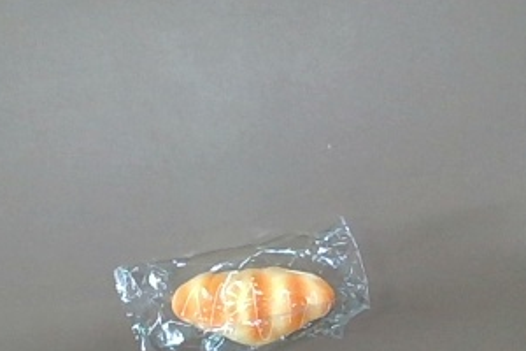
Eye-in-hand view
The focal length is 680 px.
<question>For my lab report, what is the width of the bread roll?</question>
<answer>64 mm</answer>
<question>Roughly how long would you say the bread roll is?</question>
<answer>130 mm</answer>
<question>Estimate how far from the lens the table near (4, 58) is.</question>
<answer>559 mm</answer>
